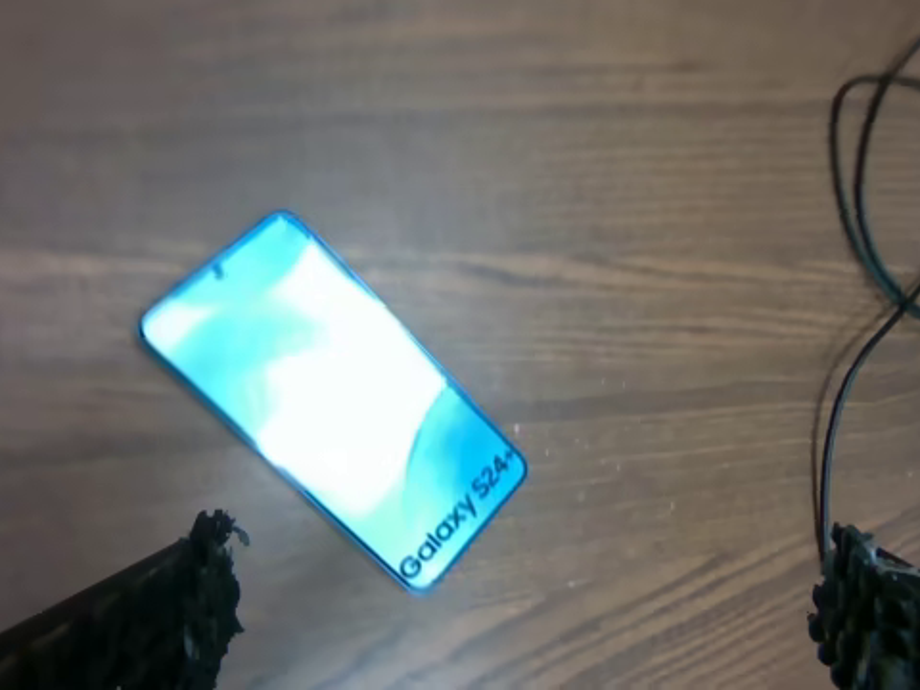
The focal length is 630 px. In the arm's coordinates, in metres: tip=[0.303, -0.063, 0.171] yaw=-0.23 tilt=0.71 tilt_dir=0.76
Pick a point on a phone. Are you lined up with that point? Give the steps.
Phone: at (275, 332)
Going straight down, the gripper lands at: (343, 474)
Error right in the image ≈ -0.029 m
Error up in the image ≈ 0.056 m
Image right, in the arm's axes = (cos(yaw), sin(yaw)) = (cos(-0.23), sin(-0.23)) = (0.974, -0.228)
Image up, in the arm's axes = (-sin(yaw), cos(yaw)) = (0.228, 0.974)
Move = error right × image right + error up × image up = -0.029 × (0.974, -0.228) + 0.056 × (0.228, 0.974) = (-0.015, 0.061) m
Target = tip + move = (0.303, -0.063) + (-0.015, 0.061) = (0.288, -0.002) m
Length of the move = √((-0.015)² + 0.061²) = 0.063 m
Lined up (within 0.02 m)? 0.063 ≥ 0.02, so no
